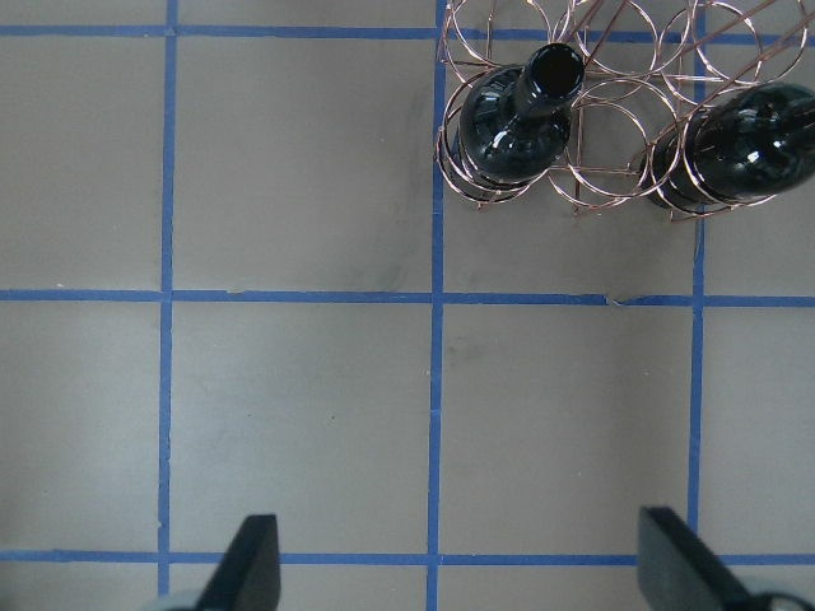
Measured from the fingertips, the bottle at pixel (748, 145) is 33.2 centimetres away.
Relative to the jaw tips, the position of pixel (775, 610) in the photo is lower.
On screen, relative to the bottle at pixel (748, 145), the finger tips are lower.
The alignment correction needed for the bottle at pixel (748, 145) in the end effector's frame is 20.1 centimetres to the right and 14.0 centimetres up.
